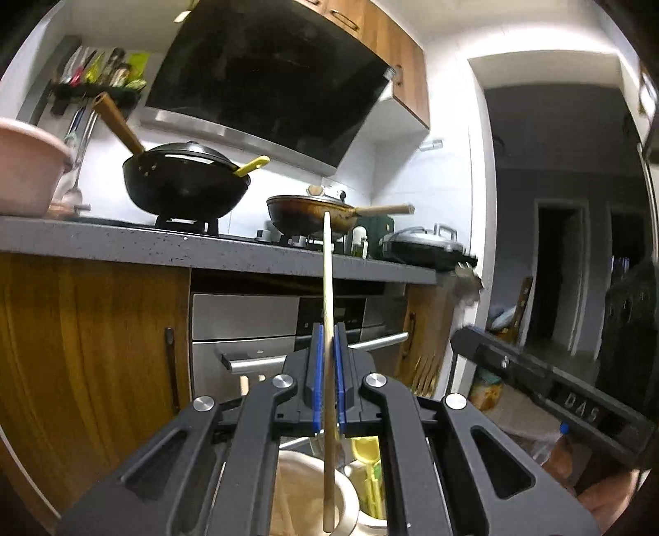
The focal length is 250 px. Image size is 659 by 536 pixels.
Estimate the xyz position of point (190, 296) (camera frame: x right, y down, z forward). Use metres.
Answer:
(-0.205, 0.039, 0.343)

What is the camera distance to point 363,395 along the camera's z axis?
0.074 m

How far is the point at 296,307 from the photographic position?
47.1 cm

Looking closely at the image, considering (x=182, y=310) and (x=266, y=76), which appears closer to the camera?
(x=182, y=310)

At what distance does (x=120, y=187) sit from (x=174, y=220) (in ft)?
1.185

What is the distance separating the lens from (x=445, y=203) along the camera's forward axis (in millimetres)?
1075

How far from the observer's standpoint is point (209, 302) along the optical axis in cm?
35.9

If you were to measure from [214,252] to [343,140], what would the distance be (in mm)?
947

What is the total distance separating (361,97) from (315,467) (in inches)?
47.45

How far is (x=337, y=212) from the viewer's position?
758mm

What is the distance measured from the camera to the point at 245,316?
0.403 meters

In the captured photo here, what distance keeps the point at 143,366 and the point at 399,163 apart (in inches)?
55.86

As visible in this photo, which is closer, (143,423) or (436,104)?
(143,423)

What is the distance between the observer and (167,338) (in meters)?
0.309

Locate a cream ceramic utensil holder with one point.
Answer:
(346, 501)

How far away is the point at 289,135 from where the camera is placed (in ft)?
3.058

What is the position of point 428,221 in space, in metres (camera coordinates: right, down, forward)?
(0.495, -0.239, 1.146)

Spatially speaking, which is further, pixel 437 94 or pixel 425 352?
pixel 437 94

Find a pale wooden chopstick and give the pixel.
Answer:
(326, 272)
